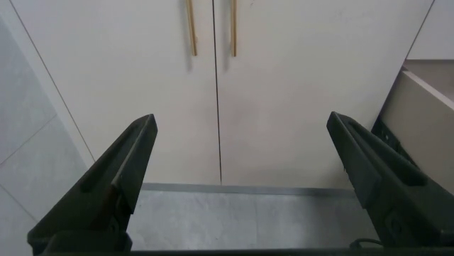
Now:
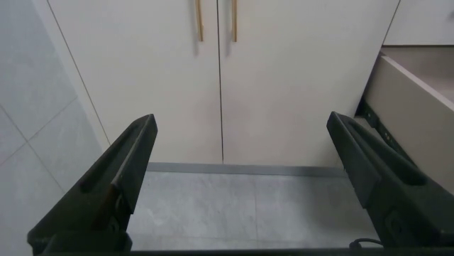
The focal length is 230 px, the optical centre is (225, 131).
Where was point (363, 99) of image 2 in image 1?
[380, 119]
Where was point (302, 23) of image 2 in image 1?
[313, 35]
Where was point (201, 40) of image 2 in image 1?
[194, 55]
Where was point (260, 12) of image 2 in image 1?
[264, 21]
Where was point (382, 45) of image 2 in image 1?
[406, 58]
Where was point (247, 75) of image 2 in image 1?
[249, 92]
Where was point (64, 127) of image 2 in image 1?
[40, 151]
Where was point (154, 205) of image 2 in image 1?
[146, 230]
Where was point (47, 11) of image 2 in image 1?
[15, 20]
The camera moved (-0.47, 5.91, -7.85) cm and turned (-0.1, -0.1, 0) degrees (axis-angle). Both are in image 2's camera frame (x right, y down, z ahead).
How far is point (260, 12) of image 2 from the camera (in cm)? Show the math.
Same point in image 1: (264, 21)
Lens distortion: small
Corrected for the turn = (264, 21) rotated by (0.1, 0.1, 0) degrees = (264, 20)
Shift in y = 20 - 12 = 8 px, too small to triangulate
Estimated depth ~ 52.6 cm
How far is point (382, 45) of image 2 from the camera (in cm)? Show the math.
Same point in image 1: (406, 58)
Lens distortion: too large to triangulate
Estimated depth ~ 56.8 cm
